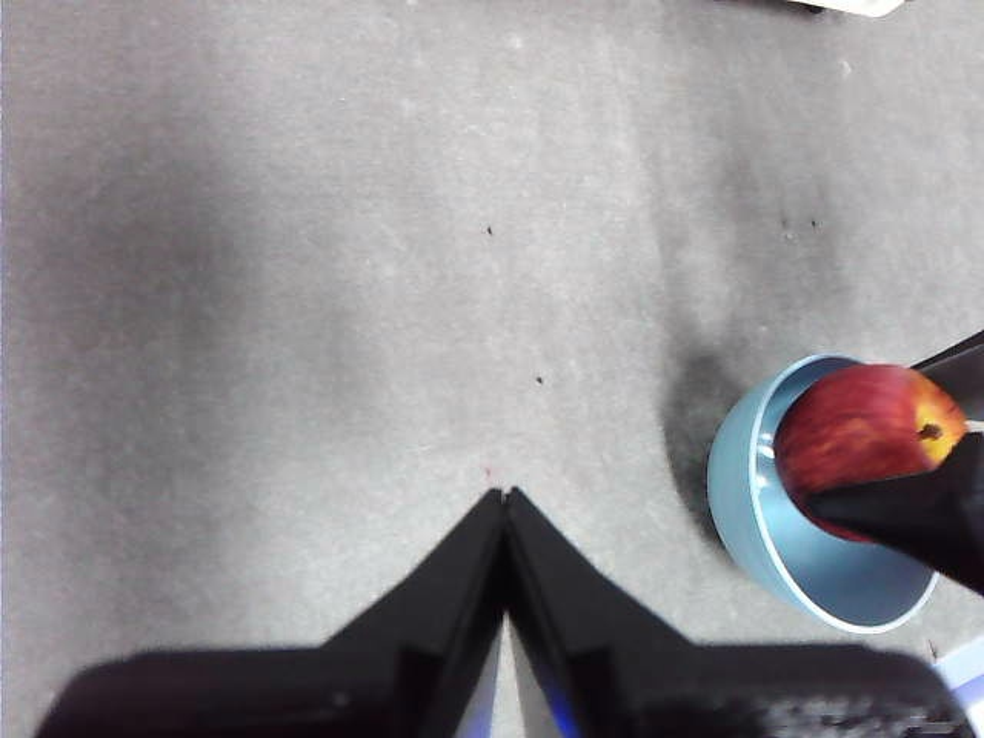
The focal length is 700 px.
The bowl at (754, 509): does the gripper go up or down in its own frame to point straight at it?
down
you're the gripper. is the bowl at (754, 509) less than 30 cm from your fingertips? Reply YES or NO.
YES
